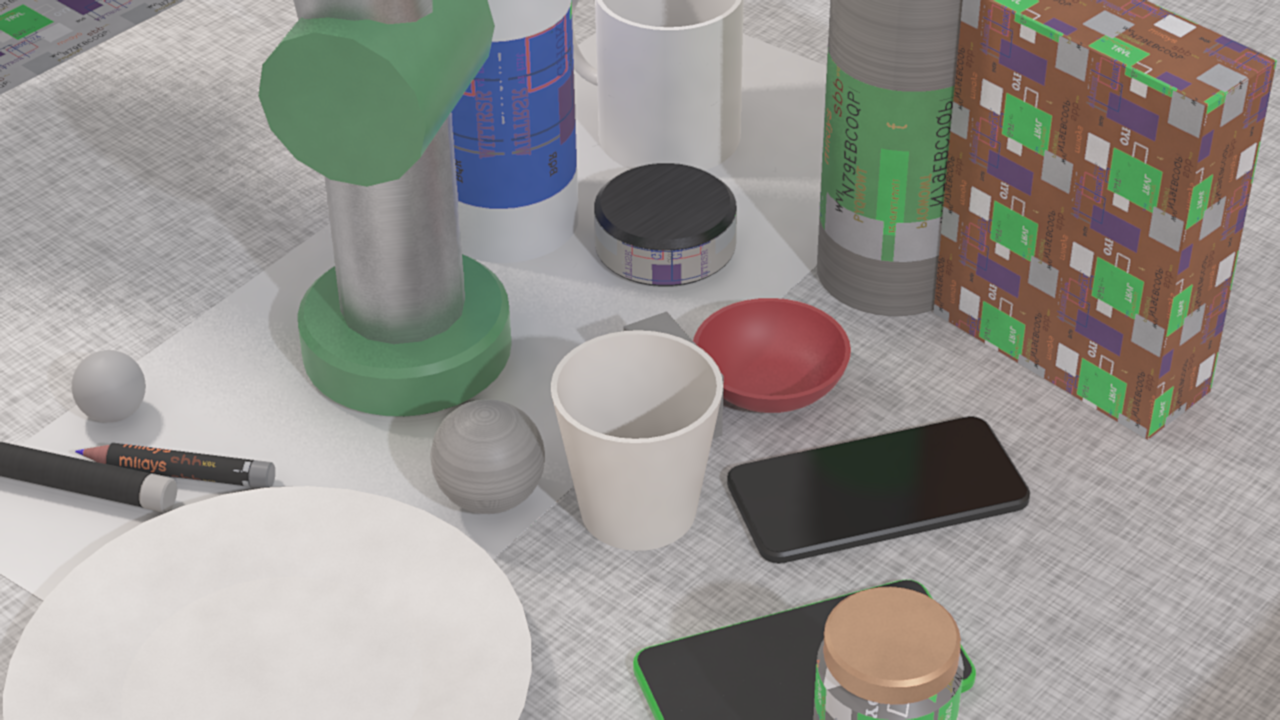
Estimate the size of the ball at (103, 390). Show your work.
Real size ~ 3.9 cm
Opposite edges: (83, 412), (134, 360)
Size in the image = sqrt((134 - 83)**2 + (412 - 360)**2) = 73 px
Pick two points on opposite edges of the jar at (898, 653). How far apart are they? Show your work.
Real size ~ 6.0 cm
Opposite edges: (818, 653), (959, 653)
Size in the image = 959 - 818 = 141 px
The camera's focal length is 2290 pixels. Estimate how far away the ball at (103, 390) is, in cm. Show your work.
Depth = focal length * real size / size in the image = 2290 * 3.9 / 73 = 122.3 cm
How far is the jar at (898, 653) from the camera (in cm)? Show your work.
Depth = focal length * real size / size in the image = 2290 * 6.0 / 141 = 97.4 cm
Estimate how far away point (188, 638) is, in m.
1.13
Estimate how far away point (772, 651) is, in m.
1.12
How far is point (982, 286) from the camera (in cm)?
128.5
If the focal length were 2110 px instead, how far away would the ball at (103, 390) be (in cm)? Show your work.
Depth = focal length * real size / size in the image = 2110 * 3.9 / 73 = 112.7 cm
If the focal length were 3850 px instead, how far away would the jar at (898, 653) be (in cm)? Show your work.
Depth = focal length * real size / size in the image = 3850 * 6.0 / 141 = 163.8 cm
